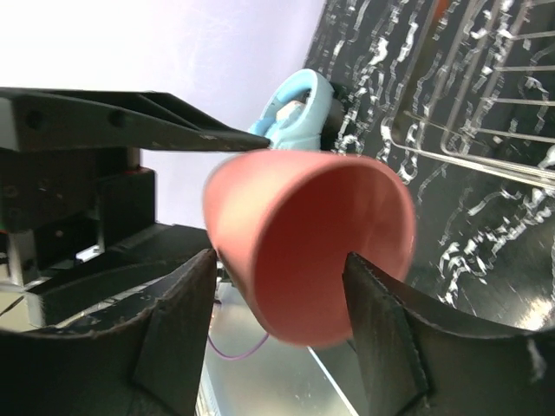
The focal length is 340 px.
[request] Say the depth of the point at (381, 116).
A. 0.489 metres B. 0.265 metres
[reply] A.
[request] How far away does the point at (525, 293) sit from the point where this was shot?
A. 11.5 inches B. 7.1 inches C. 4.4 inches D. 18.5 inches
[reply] A.
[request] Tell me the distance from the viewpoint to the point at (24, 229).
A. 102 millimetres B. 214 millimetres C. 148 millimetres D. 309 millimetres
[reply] C.
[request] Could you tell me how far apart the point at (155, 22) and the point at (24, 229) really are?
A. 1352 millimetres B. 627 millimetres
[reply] B.
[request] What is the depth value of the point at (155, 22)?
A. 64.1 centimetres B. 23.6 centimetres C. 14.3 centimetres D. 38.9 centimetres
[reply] A.
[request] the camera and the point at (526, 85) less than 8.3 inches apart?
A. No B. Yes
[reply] A.
